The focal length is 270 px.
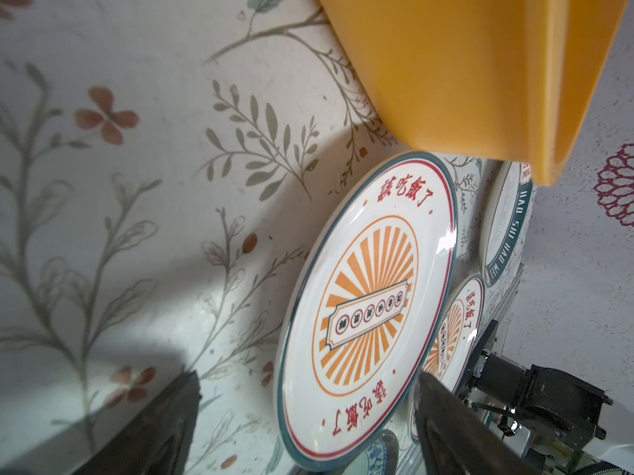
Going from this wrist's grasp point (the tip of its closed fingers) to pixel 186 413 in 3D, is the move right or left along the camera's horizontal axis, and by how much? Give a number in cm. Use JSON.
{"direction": "left", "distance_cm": 3.6}

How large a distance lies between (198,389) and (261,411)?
50mm

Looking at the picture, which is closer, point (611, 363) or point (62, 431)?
point (62, 431)

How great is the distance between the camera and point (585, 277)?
0.596 m

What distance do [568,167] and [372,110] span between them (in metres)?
0.642

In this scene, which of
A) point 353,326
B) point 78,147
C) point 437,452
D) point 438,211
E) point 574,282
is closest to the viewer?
point 78,147

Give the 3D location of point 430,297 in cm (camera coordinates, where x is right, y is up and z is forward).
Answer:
(9.1, -4.6, 21.8)

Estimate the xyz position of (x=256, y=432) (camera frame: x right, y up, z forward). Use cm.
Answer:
(-3.0, -9.1, 13.2)

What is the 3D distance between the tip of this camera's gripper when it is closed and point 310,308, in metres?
0.032

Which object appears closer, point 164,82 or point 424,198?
point 164,82

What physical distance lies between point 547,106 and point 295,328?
10.4cm

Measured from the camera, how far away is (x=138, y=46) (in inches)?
2.58

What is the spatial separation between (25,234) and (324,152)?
10.0 cm

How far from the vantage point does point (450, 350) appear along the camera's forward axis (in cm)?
33.4

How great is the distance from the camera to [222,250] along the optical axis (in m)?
0.095

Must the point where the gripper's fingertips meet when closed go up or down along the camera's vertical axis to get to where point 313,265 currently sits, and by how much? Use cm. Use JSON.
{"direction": "up", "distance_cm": 3.9}

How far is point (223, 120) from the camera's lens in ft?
0.278

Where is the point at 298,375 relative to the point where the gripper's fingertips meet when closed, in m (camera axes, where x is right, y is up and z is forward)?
(-0.004, -0.011, 0.031)

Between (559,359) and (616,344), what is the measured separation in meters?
0.116

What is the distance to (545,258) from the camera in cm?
63.2

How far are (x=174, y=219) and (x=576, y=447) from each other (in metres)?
0.562

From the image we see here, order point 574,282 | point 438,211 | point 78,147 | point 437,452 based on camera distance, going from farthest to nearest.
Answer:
point 574,282 → point 438,211 → point 437,452 → point 78,147

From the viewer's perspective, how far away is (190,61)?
2.93 inches

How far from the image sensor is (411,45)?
0.261 ft

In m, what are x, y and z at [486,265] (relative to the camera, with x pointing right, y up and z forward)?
(0.222, -0.034, 0.360)

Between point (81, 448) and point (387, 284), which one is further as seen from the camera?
point (387, 284)

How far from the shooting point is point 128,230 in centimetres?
7.3
